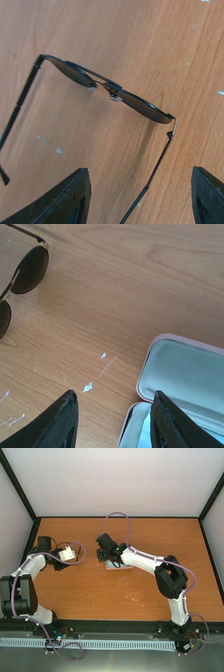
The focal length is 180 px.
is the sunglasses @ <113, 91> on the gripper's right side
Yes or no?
No.
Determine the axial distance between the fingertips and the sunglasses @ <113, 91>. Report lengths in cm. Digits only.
6.2
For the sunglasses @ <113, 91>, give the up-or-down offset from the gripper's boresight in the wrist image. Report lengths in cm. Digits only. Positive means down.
-2.8
